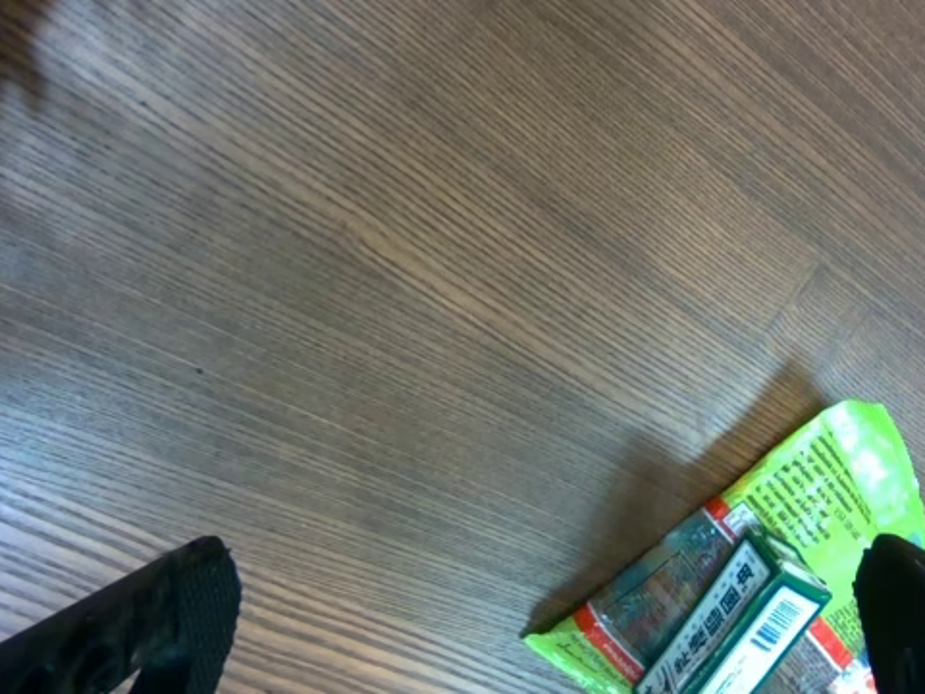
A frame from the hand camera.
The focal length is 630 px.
I want to know the distance between the gripper fingertips and the green packet @ (829, 488). Measure in millimeters. Use a full sentence. Answer: From the end effector fingertips to the green packet @ (829, 488) it is 215 millimetres.
